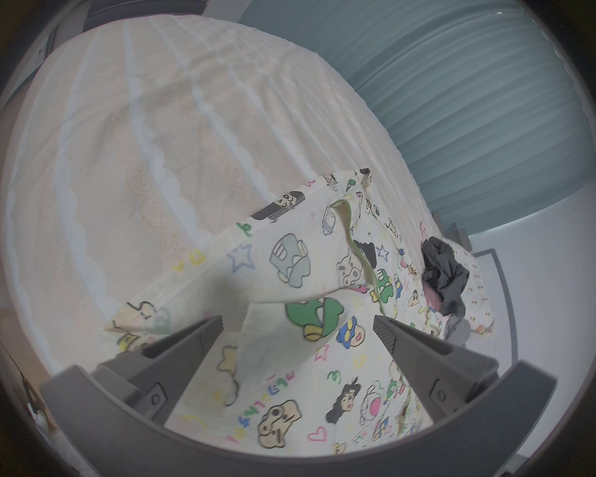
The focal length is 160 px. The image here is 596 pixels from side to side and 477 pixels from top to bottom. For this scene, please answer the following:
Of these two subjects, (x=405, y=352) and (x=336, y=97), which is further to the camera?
(x=336, y=97)

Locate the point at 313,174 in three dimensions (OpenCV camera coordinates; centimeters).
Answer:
(2.2, -8.5, 20.4)

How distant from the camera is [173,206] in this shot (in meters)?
0.097

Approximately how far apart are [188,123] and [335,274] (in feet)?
0.723

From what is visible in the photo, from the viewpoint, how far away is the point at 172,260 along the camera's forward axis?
0.088m

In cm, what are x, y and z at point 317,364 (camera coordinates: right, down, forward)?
(2.0, 12.0, 12.8)

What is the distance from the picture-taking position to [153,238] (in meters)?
0.084

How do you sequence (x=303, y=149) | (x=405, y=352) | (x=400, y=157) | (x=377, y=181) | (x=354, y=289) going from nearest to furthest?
(x=405, y=352), (x=354, y=289), (x=303, y=149), (x=377, y=181), (x=400, y=157)

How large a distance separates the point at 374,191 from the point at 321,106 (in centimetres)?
24.3

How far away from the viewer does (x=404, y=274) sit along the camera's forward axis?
0.970 ft

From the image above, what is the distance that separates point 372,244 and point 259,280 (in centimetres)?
17.3

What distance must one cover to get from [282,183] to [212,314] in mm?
139

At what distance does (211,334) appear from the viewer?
7.7 centimetres

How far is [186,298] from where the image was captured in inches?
3.33

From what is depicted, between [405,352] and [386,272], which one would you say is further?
[386,272]

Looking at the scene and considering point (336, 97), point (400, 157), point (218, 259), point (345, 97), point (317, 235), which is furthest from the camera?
point (400, 157)

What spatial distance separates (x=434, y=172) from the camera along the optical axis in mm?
1041

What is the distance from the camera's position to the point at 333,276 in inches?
6.73

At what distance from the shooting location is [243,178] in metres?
0.141

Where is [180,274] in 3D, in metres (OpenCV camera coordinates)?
(-0.073, 0.023, 0.086)

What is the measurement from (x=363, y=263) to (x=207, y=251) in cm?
17.8

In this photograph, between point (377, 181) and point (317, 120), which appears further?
point (377, 181)

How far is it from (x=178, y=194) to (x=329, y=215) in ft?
0.520
